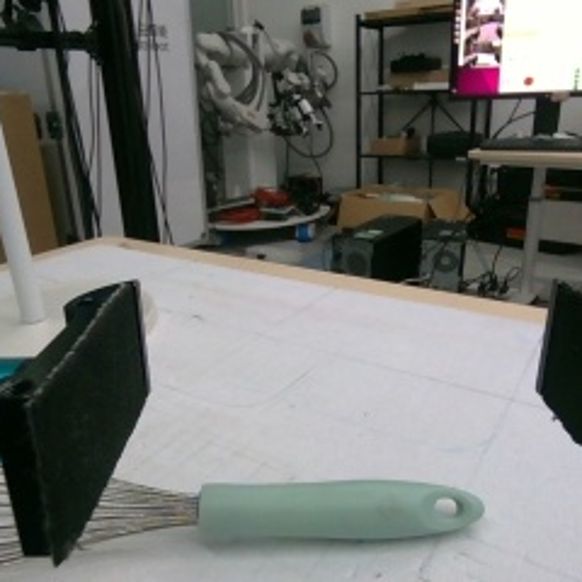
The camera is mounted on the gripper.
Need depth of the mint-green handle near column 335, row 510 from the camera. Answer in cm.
22.4 centimetres

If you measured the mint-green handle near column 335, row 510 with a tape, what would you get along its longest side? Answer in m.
0.124 metres

